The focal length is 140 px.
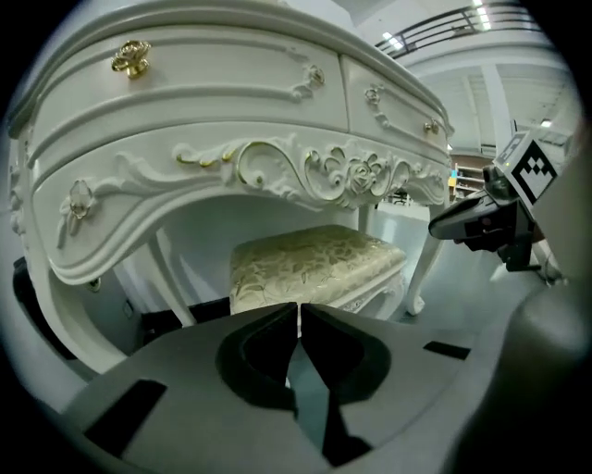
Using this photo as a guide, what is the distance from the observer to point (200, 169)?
0.254ft

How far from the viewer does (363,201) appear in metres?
0.158

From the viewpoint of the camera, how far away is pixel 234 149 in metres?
0.085

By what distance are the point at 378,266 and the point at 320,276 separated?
10.8 centimetres

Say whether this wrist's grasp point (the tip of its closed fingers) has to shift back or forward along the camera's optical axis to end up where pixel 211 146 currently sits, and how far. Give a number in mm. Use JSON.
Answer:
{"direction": "back", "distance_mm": 32}

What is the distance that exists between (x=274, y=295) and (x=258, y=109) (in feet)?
0.626

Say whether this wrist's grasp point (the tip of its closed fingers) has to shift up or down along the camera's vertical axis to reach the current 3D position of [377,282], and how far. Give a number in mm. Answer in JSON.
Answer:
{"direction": "down", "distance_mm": 30}

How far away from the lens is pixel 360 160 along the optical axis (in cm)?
13.4

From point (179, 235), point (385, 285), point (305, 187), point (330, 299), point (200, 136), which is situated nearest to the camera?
point (200, 136)

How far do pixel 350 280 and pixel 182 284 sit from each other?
63.1 centimetres

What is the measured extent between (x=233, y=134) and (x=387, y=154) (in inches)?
7.35

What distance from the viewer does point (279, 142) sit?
100 mm

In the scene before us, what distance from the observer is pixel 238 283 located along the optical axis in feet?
0.609

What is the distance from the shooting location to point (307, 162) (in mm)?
114

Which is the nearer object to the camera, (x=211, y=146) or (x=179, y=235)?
(x=211, y=146)

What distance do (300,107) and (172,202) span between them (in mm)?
130

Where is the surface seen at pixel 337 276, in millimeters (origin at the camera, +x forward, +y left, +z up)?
(191, -56, -60)

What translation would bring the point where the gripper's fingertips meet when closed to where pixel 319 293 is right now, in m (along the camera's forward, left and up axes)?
(0.061, -0.020, -0.023)

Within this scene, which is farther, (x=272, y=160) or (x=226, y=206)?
(x=226, y=206)

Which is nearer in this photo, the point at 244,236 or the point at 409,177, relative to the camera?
the point at 409,177

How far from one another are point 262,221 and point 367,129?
470mm

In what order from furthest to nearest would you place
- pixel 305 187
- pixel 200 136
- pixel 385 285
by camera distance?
pixel 385 285 → pixel 305 187 → pixel 200 136

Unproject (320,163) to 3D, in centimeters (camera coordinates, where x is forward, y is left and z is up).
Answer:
(11.9, -2.1, 6.6)

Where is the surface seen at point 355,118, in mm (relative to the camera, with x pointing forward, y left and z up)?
(127, -67, 135)

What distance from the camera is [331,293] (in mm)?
177

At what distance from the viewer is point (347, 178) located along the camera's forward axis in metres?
0.132

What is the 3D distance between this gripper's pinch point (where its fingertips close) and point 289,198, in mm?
86
